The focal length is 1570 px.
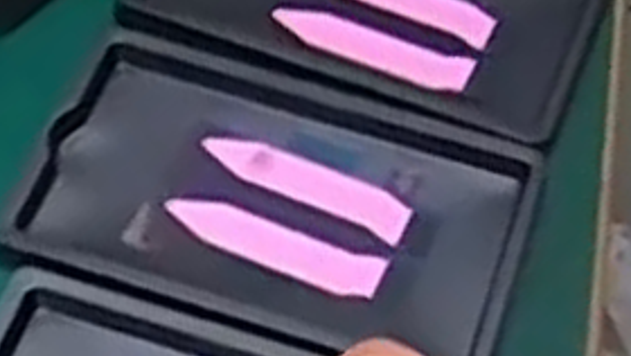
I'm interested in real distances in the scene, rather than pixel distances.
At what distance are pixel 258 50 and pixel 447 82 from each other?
6.8 centimetres

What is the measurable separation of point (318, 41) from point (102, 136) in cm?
8.7

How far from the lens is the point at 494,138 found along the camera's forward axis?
0.525 m

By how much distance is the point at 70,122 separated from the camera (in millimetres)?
519

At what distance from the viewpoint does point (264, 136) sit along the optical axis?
53.4 cm

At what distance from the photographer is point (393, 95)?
543 millimetres

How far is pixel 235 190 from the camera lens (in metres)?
0.520

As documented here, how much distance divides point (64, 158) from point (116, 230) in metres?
0.032

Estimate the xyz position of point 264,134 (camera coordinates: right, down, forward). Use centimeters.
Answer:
(-1.7, -1.5, 53.5)

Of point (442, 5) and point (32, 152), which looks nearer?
point (32, 152)

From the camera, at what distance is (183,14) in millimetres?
556

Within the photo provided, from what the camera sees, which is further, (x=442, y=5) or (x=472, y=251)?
(x=442, y=5)

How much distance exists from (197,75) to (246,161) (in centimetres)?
3.9

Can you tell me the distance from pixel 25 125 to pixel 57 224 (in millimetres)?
39

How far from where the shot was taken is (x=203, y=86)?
0.541m

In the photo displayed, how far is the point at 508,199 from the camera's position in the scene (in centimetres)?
51.6

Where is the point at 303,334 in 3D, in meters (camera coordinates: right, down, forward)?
(-0.004, 0.048, 0.485)

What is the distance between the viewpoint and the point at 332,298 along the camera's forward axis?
1.634ft

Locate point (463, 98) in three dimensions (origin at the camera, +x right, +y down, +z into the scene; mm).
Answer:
(51, -27, 539)

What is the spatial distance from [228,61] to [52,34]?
0.200ft
